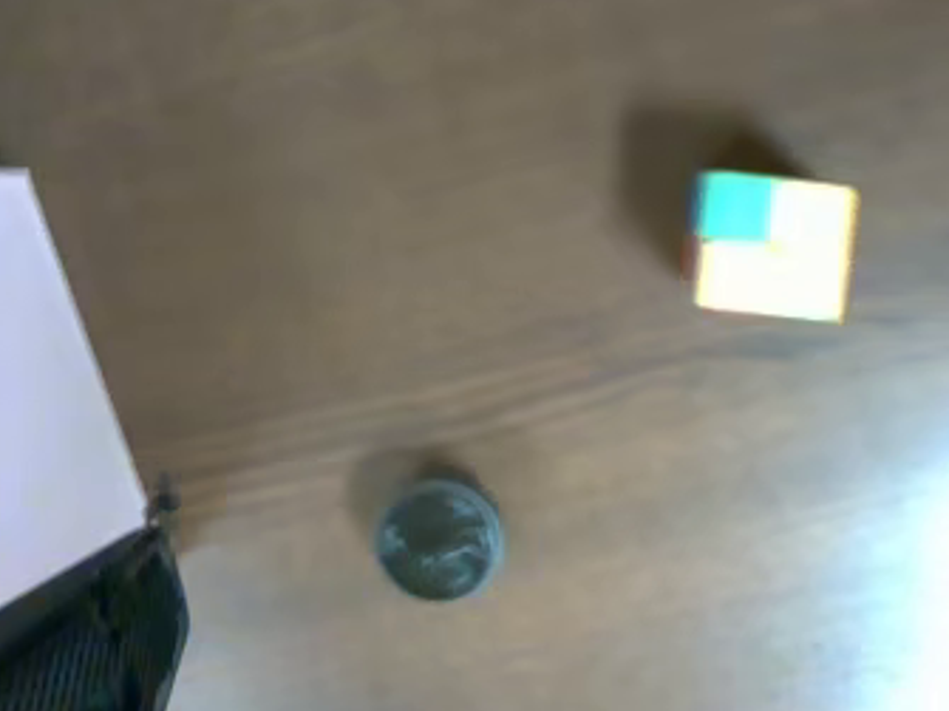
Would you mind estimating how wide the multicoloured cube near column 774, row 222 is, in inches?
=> 2
